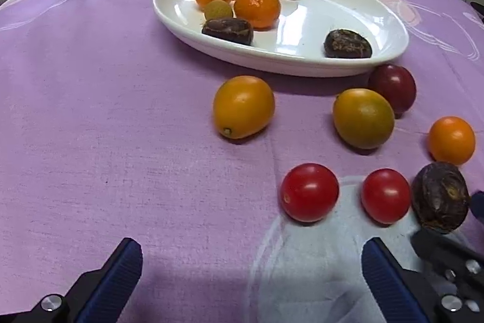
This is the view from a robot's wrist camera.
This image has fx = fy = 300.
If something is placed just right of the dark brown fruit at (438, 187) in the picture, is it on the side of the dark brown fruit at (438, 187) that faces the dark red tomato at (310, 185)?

no

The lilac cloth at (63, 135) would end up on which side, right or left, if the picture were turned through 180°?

right

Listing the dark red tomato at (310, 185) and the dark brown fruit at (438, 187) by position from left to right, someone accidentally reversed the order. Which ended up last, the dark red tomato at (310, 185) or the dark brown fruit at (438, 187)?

the dark red tomato

